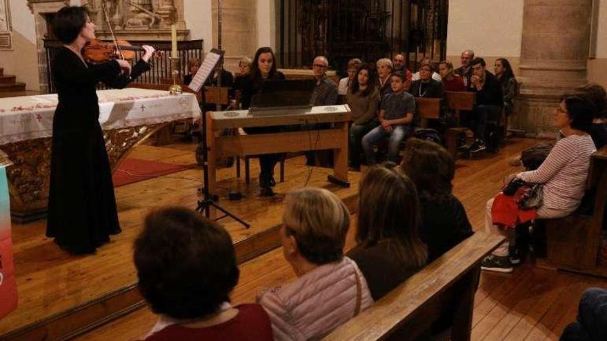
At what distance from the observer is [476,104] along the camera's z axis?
25.6 ft

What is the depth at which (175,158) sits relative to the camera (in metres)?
7.10

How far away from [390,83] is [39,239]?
12.8 feet

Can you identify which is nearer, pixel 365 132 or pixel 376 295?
pixel 376 295

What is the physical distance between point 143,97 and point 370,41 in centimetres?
780

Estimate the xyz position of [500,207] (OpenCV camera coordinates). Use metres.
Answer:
(1.21, 0.23, 4.00)

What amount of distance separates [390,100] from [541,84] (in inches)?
118

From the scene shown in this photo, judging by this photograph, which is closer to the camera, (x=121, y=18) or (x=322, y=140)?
(x=322, y=140)

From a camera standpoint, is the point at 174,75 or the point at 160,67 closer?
the point at 174,75

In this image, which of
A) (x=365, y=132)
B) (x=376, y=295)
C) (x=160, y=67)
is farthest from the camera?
(x=160, y=67)

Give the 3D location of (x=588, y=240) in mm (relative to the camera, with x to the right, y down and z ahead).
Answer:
(1748, 431, 3973)

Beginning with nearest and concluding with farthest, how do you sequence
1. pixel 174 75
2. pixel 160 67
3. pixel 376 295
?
pixel 376 295 → pixel 174 75 → pixel 160 67

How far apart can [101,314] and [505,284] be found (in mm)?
2319

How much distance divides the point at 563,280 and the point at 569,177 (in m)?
0.63

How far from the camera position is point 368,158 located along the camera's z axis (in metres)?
6.76

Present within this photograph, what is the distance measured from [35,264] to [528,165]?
3.19 m

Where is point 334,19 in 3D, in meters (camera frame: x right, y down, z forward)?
(0.55, -2.73, 11.72)

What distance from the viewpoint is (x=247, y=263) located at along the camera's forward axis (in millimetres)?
4195

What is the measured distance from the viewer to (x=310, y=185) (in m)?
5.62

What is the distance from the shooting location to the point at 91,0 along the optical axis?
1265 cm

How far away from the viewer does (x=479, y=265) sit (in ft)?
8.45

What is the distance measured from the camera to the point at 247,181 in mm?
5641

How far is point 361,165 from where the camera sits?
7.10 metres
